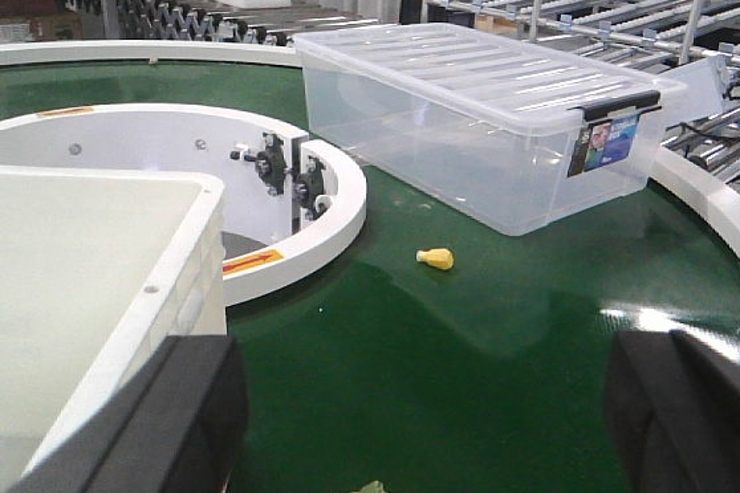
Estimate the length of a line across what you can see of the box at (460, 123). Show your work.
Physical size ≈ 60.6 cm
Edges: (305, 83), (648, 172)
Size in pixels = √((648 − 305)² + (172 − 83)²) = 354 px
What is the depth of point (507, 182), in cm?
85.5
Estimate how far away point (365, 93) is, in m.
1.054
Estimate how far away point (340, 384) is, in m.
0.590
